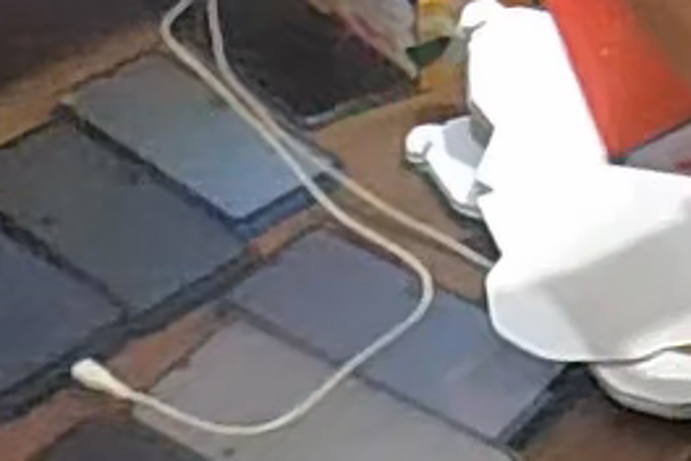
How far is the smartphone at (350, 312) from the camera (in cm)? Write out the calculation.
Edges: (262, 266), (544, 411)
Real span parallel to the image plane ≈ 15.3 cm
Span in the image = sqrt((544 - 262)^2 + (411 - 266)^2) = 317 px
Focal length ≈ 1490 px
Distance = focal length * real span / span in the image = 1490 * 15.3 / 317 = 71.9 cm
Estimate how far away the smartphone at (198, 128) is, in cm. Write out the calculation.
Edges: (105, 75), (301, 205)
Real span parallel to the image plane ≈ 12.9 cm
Span in the image = sqrt((301 - 105)^2 + (205 - 75)^2) = 235 px
Distance = focal length * real span / span in the image = 1490 * 12.9 / 235 = 81.8 cm
